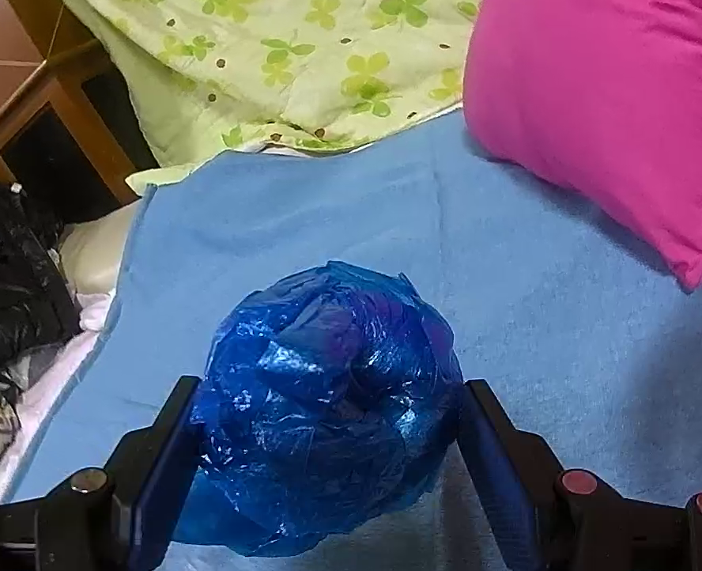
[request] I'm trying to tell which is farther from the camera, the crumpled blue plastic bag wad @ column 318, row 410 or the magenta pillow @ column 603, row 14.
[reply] The magenta pillow.
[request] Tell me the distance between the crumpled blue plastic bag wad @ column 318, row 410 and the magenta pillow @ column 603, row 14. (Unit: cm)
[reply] 29 cm.
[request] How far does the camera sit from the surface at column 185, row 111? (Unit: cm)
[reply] 103 cm.
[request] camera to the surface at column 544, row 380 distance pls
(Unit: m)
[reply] 0.26 m.
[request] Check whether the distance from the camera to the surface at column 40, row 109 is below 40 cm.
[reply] Nope.
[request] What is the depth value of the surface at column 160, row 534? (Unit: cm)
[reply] 8 cm.
